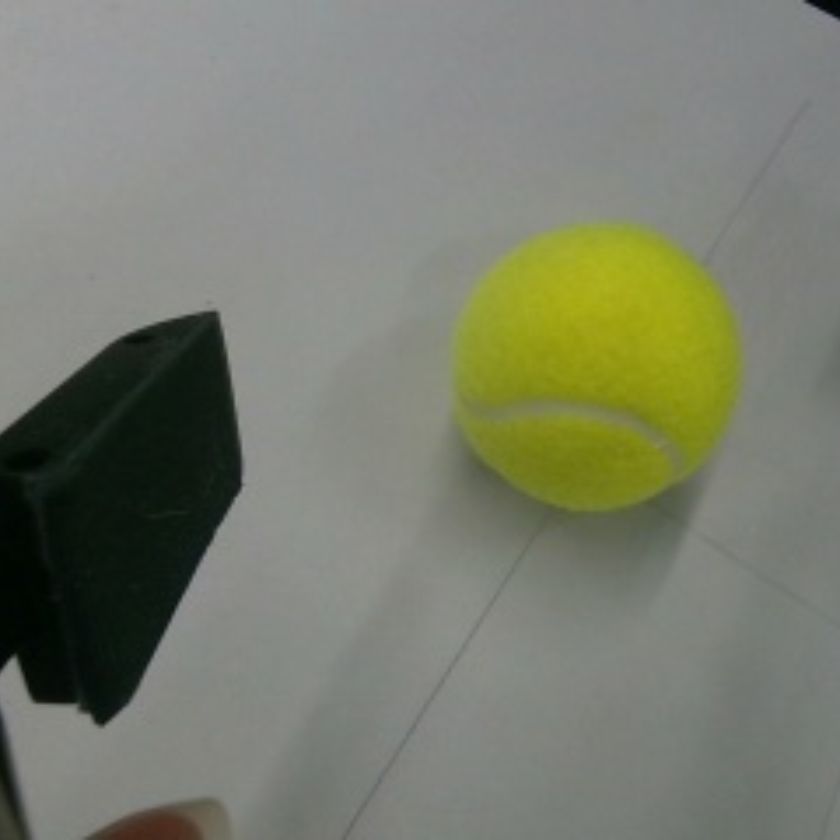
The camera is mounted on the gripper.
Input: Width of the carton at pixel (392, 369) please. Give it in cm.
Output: no carton visible
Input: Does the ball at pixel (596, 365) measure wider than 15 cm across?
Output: no
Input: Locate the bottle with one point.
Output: not in frame
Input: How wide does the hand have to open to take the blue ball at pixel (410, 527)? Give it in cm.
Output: no blue ball visible
